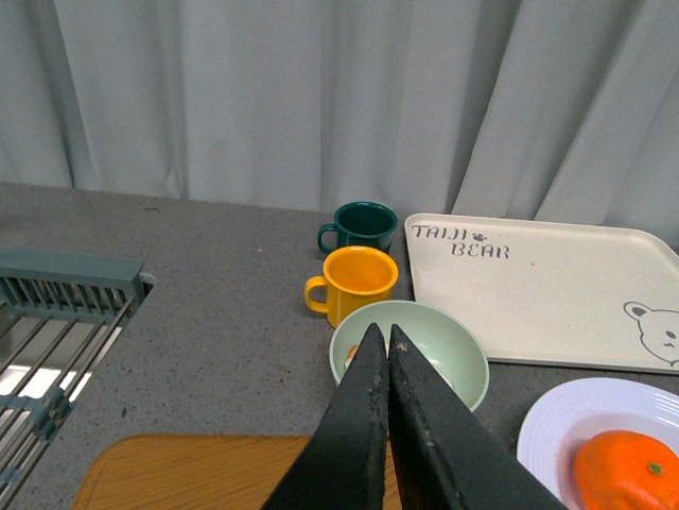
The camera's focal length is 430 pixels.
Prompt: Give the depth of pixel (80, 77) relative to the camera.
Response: 55.1 centimeters

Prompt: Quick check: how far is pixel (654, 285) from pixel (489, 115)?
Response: 31.3 centimeters

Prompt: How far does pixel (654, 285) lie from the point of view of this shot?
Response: 55.4 centimeters

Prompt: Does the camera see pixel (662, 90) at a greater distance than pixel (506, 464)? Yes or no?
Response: Yes

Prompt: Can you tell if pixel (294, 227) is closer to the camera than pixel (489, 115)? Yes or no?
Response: No

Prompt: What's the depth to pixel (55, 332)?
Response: 52.7 centimeters

